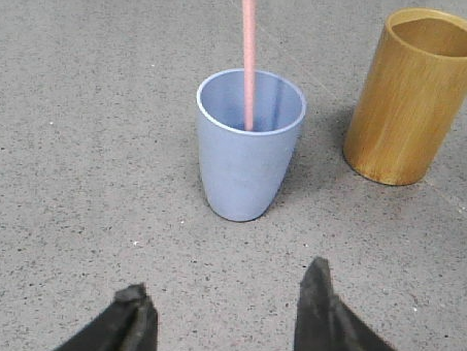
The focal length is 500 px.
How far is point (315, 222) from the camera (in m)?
0.43
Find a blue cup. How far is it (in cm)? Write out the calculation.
Pixel: (243, 163)
Endpoints: (199, 145), (294, 145)
Size in pixels = 294 − 199 = 95 px
Actual size ≈ 6.9 cm
Distance = focal length × actual size / size in pixels = 500 × 6.9 / 95 = 36.3 cm
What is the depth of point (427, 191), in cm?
46.7
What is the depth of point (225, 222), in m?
0.42
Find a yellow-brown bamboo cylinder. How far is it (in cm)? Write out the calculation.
Pixel: (381, 153)
Endpoints: (386, 183), (445, 13)
Size in pixels = √((445 − 386)² + (183 − 13)²) = 180 px
Actual size ≈ 14.9 cm
Distance = focal length × actual size / size in pixels = 500 × 14.9 / 180 = 41.4 cm
